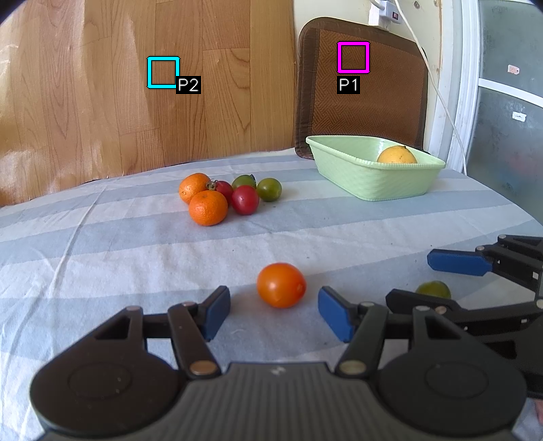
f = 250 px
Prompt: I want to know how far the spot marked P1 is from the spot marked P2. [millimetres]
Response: about 381 millimetres

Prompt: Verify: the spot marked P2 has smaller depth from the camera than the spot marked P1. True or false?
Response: true

